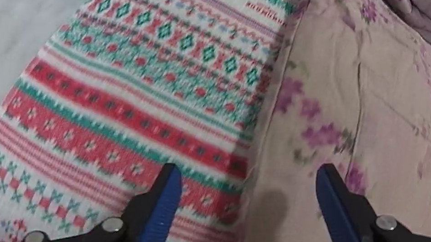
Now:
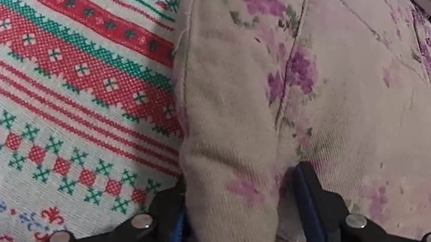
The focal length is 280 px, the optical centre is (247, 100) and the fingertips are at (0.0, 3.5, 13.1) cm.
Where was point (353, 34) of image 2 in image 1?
[397, 138]
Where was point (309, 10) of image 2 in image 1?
[363, 128]
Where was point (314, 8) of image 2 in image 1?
[367, 126]
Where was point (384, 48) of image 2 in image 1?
[422, 140]
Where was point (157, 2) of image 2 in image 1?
[235, 124]
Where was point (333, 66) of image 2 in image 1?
[380, 173]
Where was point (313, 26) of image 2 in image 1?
[365, 143]
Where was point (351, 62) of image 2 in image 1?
[393, 167]
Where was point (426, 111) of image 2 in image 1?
out of view
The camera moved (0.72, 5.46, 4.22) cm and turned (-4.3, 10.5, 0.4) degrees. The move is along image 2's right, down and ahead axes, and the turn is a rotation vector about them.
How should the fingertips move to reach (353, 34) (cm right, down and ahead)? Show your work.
Match in image 1: (397, 138)
Lens distortion: too large to triangulate
Depth ≈ 16.2 cm
Right of the camera ≈ 6.6 cm
Down from the camera ≈ -4.1 cm
From the fingertips = (right, down, depth) - fingertips = (6.6, -4.1, 16.2) - (0.0, 3.5, 13.1) = (6.6, -7.6, 3.1) cm
Would closing now pinch that exact spot? no
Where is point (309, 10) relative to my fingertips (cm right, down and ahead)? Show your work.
Match in image 1: (363, 128)
Lens distortion: too large to triangulate
Depth ≈ 14.3 cm
Right of the camera ≈ 3.4 cm
Down from the camera ≈ -4.9 cm
From the fingertips = (right, down, depth) - fingertips = (3.4, -4.9, 14.3) - (0.0, 3.5, 13.1) = (3.4, -8.4, 1.2) cm
Would closing now pinch that exact spot? no
